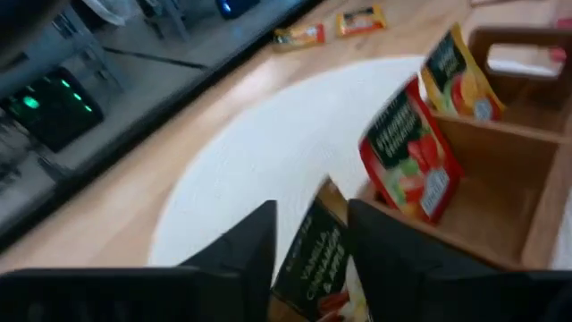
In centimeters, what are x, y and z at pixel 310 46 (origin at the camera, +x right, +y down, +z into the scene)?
(3.1, -16.4, 40.1)

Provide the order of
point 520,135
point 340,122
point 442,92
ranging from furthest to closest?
point 340,122 > point 442,92 > point 520,135

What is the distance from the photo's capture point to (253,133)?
0.292 meters

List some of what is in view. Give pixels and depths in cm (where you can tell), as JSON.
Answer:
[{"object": "orange-yellow sachet", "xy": [456, 75], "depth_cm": 17.5}, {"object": "red sachet", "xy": [410, 161], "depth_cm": 14.9}, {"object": "dark white-and-green tea sachet", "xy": [317, 269]}]

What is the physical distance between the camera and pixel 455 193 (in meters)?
0.175

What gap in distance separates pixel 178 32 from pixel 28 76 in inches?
68.57

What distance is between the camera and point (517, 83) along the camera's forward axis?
0.189 m

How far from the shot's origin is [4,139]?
227.9cm

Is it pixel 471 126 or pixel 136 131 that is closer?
pixel 471 126

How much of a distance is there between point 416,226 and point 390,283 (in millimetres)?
60

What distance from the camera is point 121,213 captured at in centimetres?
26.6

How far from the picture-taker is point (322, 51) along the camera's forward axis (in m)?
0.382

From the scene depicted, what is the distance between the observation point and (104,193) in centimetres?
29.5

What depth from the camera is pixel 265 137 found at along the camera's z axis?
28.3 cm

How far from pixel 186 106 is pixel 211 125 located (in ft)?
0.230

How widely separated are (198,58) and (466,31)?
2778 millimetres

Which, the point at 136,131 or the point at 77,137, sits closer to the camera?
the point at 136,131

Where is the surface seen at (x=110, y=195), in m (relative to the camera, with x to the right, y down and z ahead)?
(-0.179, 0.032, 0.290)
